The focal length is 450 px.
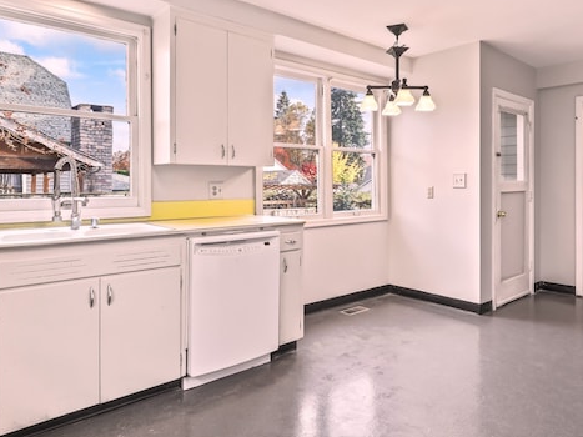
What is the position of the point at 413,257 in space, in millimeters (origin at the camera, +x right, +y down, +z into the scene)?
(1288, 407, 4746)

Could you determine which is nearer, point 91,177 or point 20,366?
point 20,366

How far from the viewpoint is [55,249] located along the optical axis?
90.8 inches

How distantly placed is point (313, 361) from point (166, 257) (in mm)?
1271

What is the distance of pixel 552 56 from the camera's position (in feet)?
14.4

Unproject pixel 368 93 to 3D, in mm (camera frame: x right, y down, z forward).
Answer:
(690, -1117, 3935)

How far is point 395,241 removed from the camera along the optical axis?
4.92 metres

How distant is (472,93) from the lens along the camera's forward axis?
4.07m

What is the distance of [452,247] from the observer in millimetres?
4355

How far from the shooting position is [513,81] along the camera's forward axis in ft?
14.7

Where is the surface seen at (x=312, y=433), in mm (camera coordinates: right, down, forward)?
(109, 1058, 2325)

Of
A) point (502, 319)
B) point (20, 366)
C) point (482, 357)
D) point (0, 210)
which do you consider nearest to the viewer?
point (20, 366)

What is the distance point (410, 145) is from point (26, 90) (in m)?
3.43

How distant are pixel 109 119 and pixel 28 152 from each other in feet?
1.74

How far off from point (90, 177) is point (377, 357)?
90.9 inches

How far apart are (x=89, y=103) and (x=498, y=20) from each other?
3.13 m

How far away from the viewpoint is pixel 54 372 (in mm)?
2335

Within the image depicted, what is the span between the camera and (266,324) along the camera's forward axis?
10.2ft

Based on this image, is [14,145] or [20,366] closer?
[20,366]

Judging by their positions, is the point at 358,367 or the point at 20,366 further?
the point at 358,367

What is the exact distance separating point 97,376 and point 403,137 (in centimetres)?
359

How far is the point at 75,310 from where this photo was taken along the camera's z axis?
2.38 m

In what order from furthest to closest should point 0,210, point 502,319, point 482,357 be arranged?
point 502,319 > point 482,357 > point 0,210
